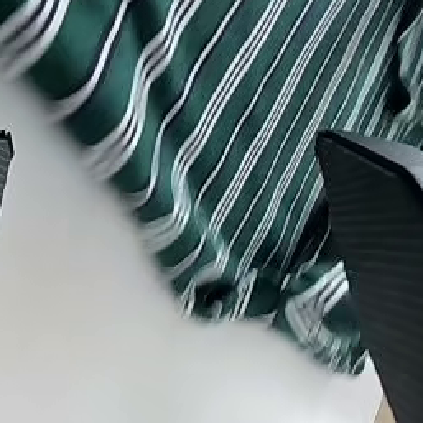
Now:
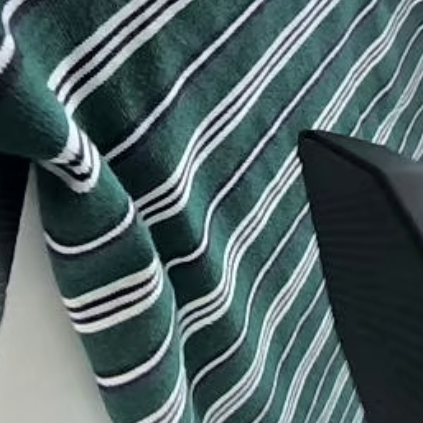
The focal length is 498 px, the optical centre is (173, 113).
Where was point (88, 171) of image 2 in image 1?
moved
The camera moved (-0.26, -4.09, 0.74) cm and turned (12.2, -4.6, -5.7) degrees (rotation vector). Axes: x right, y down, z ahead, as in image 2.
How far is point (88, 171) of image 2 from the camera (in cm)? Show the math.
Same point in image 1: it moved, so can't triangulate
Depth ≈ 8.9 cm
